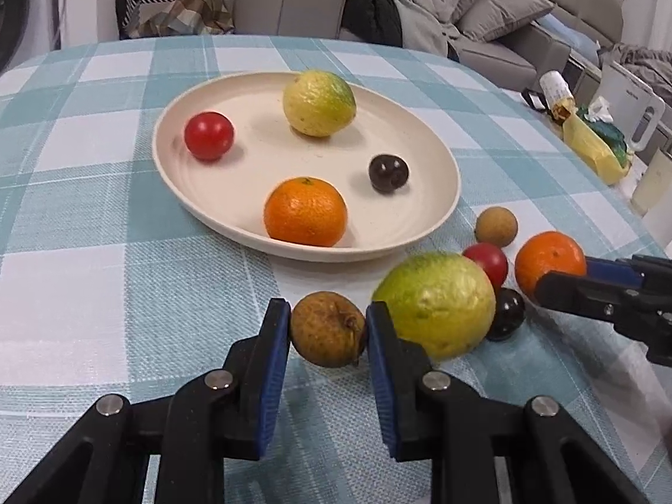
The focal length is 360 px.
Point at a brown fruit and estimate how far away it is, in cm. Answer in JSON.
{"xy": [325, 319], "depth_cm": 11.1}
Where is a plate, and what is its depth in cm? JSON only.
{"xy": [227, 191], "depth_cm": 20.4}
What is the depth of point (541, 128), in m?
0.42
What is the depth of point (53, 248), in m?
0.15
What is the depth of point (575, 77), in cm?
134.9
